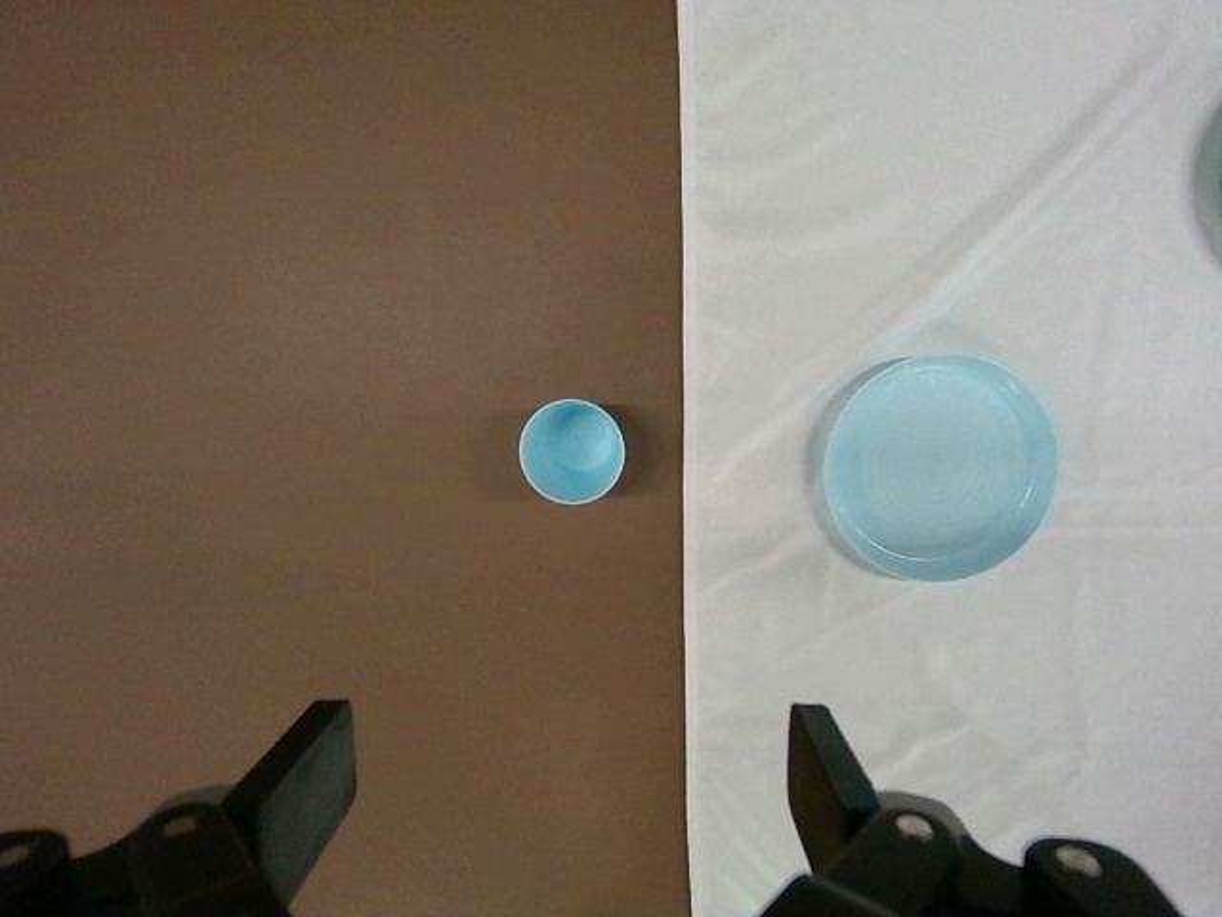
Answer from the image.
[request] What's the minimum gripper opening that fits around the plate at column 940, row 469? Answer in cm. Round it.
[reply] approximately 19 cm
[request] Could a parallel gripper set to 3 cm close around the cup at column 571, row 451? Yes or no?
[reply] no
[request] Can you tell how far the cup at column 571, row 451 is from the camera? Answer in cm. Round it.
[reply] approximately 61 cm
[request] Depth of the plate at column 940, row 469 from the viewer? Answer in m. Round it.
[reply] approximately 0.60 m
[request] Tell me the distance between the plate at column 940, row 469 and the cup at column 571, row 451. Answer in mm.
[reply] approximately 300 mm
